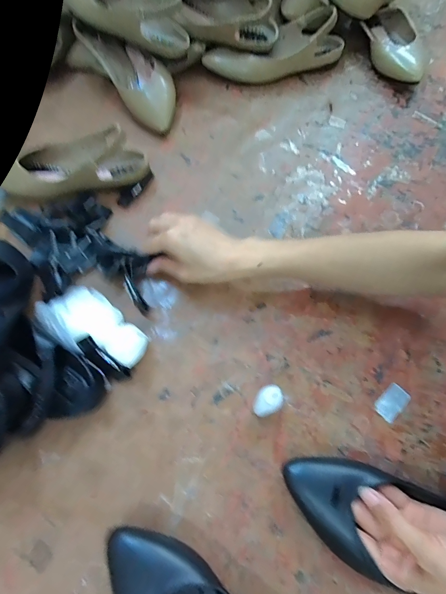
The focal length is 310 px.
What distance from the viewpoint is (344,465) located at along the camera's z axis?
0.300 m

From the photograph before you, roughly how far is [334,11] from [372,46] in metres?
0.107

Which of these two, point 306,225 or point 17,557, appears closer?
point 17,557

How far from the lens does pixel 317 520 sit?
0.930 ft

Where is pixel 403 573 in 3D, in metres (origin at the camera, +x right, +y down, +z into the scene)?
(0.144, 0.221, 0.247)

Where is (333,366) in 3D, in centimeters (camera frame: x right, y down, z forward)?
(12.8, 8.0, 35.7)

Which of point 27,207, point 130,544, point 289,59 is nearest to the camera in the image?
point 130,544

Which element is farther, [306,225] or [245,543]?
[306,225]

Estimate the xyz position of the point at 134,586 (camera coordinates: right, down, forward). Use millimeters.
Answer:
(-75, 246, 262)

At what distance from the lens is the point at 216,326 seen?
378 mm

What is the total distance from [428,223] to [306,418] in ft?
1.040

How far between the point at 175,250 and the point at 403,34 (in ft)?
2.062

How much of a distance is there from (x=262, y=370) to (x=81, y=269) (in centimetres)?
26.0

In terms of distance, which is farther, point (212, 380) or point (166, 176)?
point (166, 176)

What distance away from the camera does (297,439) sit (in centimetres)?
32.8

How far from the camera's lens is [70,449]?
0.324m

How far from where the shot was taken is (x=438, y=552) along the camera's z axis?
0.745ft

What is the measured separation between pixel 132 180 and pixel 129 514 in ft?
1.321

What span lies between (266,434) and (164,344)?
15.0 cm

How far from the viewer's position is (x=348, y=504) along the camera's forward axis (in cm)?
27.7

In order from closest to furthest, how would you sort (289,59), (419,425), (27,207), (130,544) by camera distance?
(130,544) < (419,425) < (27,207) < (289,59)

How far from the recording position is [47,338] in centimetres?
32.9

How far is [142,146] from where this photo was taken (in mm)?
490
